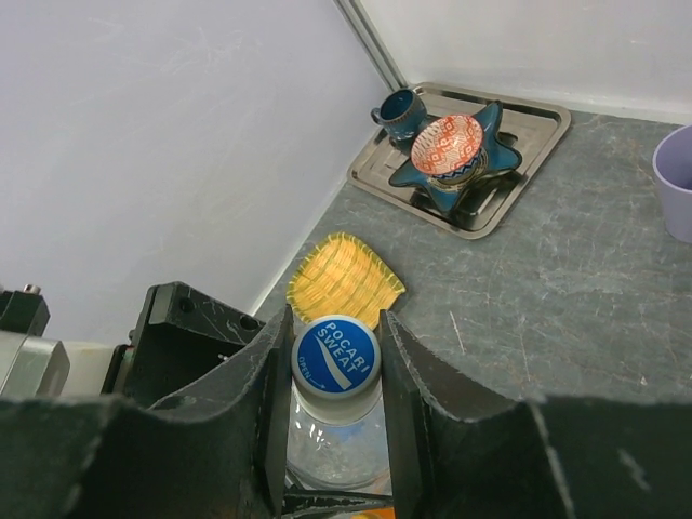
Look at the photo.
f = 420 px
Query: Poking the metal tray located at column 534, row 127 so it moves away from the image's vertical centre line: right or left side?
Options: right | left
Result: left
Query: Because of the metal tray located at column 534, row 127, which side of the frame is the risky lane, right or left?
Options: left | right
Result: right
